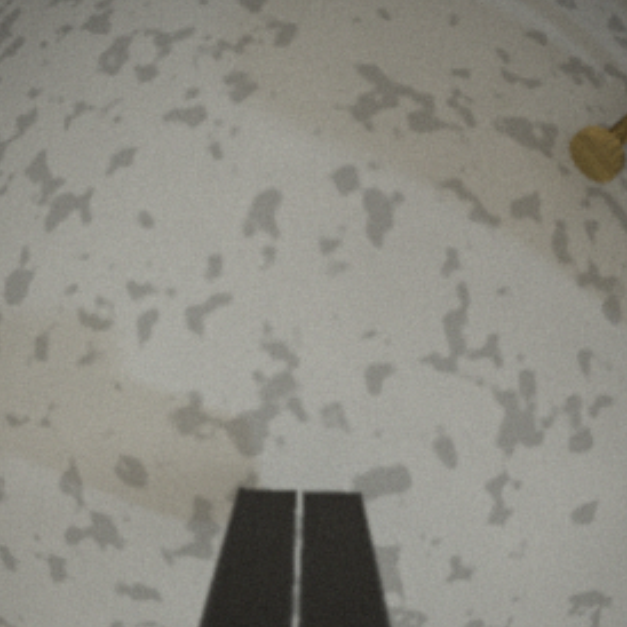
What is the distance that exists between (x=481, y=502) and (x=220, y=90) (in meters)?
0.118

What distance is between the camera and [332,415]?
0.089 m

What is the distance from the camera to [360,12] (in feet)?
0.324

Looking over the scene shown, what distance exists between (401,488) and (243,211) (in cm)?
7.1

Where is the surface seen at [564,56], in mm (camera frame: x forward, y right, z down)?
(98, 73, -83)

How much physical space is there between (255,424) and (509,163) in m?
0.087

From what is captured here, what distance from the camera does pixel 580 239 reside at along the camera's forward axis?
93 mm

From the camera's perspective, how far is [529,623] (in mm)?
83

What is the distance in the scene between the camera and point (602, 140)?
0.081m

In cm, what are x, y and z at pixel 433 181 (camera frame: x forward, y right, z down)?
(9.4, 2.7, -3.1)

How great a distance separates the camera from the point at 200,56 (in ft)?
0.320

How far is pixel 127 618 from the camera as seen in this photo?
0.084m

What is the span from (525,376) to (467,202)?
1.66 inches

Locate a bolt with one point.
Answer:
(602, 149)

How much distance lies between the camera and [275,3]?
0.099 m
